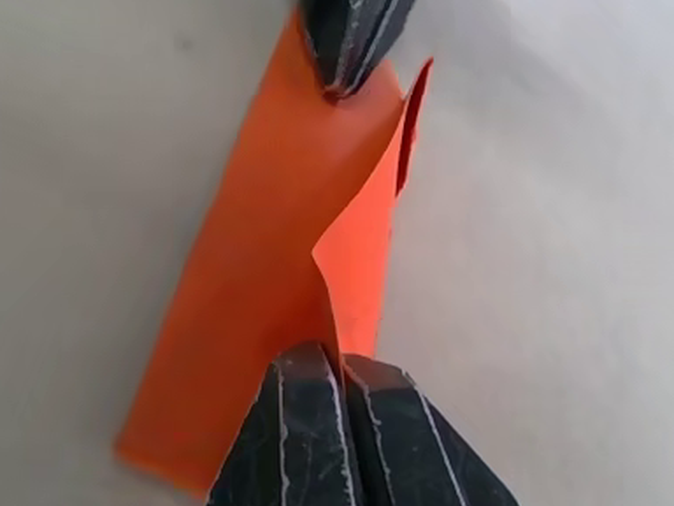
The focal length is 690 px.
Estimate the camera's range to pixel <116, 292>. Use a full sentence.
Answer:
Pixel <116, 292> has a depth from the camera of 10.7 centimeters.
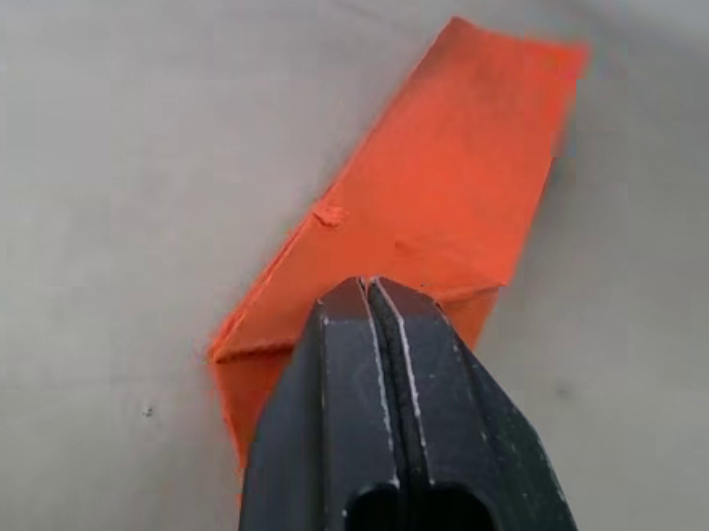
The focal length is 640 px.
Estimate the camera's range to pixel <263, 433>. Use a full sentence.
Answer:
Pixel <263, 433> has a depth from the camera of 6.6 centimeters.
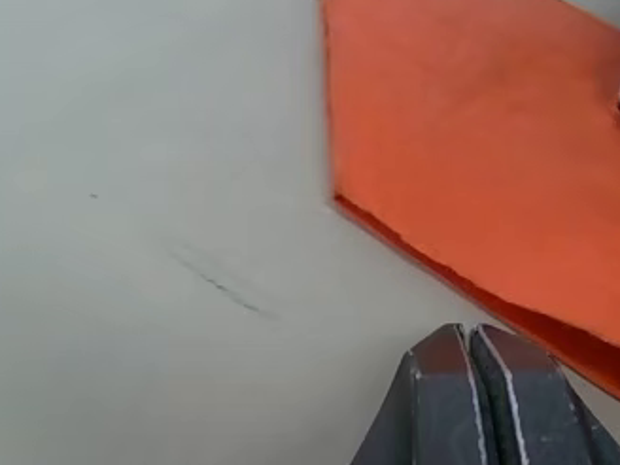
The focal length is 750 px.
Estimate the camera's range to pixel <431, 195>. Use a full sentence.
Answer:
Pixel <431, 195> has a depth from the camera of 11.4 centimeters.
